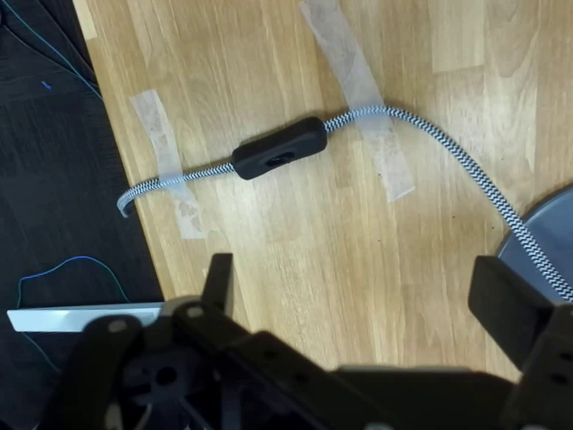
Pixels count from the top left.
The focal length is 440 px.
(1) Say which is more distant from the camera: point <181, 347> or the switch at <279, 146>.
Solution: the switch at <279, 146>
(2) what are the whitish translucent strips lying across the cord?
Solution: They're pieces of tape holding the cord to the table.
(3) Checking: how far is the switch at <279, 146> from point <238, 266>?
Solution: 10.5 centimetres
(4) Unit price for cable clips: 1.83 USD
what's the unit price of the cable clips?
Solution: The cable clips are 1.83 USD each.
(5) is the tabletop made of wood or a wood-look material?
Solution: Yes, it looks like wood.
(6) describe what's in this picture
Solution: A patterned cord with an inline switch is taped to a wooden tabletop, with black gripper parts along the bottom, a grey rounded object at the right and a dark floor with thin cables at the left.
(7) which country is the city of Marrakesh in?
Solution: Marrakesh is in Morocco.
